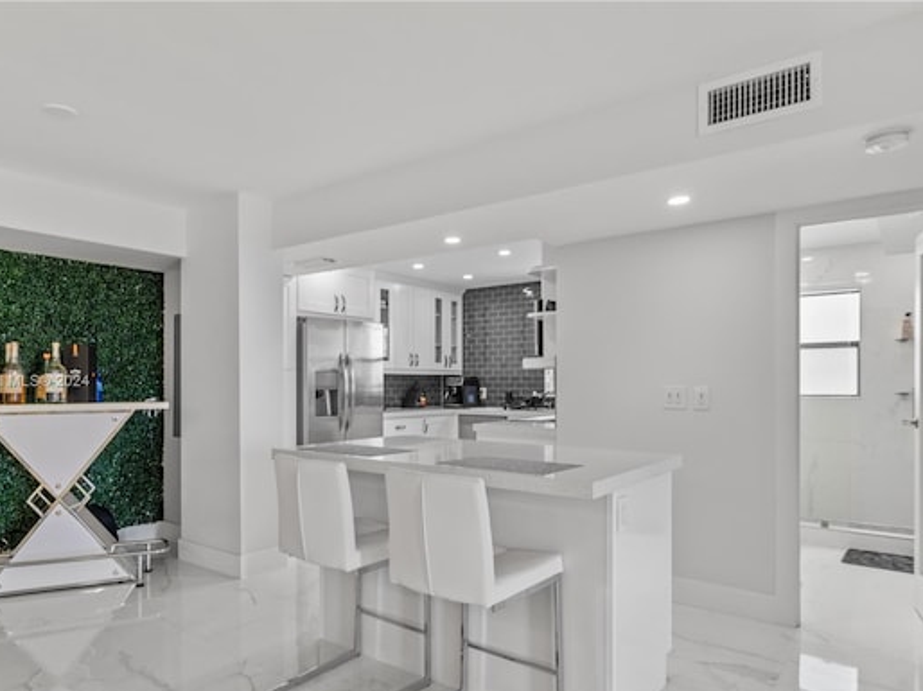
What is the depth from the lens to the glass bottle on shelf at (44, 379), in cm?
403.5
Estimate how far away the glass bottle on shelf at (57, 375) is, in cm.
407.4
